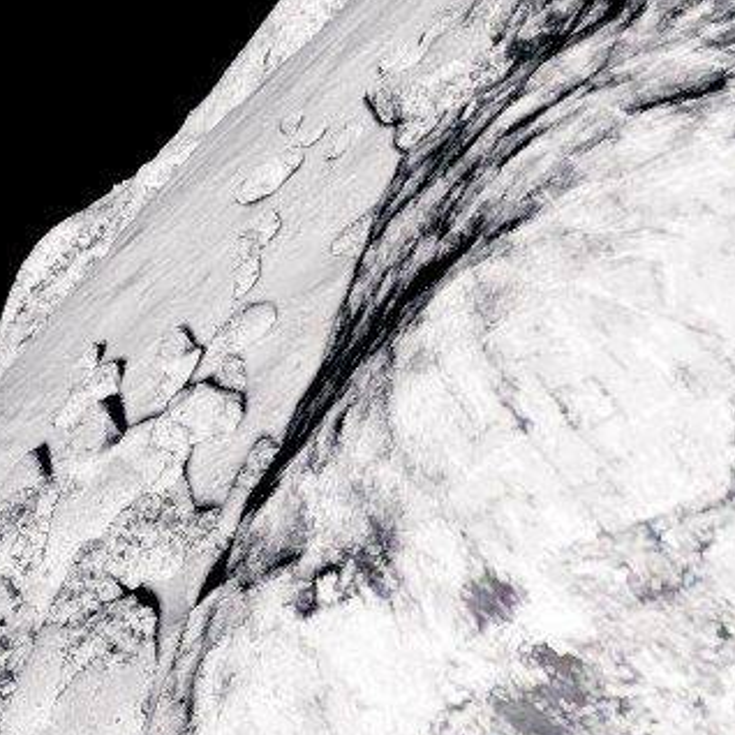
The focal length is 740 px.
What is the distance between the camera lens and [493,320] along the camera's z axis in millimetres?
4216

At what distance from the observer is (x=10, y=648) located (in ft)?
25.1

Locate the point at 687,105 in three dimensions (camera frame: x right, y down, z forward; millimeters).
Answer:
(1715, -1474, 4407)

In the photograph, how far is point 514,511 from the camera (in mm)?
4087

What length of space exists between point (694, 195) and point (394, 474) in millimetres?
2171

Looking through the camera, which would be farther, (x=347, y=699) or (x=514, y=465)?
(x=347, y=699)

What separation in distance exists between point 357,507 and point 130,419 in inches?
227

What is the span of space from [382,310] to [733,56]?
2.68 meters

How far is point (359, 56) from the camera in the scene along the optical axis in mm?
12834

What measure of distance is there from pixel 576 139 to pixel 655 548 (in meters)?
2.43

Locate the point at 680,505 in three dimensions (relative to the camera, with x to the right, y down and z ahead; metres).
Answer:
(1.44, 0.63, 3.94)

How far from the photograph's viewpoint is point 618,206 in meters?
4.16

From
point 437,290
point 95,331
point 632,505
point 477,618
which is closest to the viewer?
point 632,505

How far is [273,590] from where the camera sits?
4925mm

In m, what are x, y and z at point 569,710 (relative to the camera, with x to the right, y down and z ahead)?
(0.99, 1.77, 4.26)

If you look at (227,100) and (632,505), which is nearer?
(632,505)

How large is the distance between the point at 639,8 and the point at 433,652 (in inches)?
188

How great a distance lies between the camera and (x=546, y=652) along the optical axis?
423cm

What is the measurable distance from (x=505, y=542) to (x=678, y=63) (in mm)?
3069

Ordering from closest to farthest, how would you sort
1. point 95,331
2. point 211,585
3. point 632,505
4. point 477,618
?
point 632,505
point 477,618
point 211,585
point 95,331

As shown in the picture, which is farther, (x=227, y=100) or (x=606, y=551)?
(x=227, y=100)

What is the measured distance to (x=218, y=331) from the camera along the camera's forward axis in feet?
30.7

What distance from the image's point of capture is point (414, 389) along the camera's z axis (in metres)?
4.50
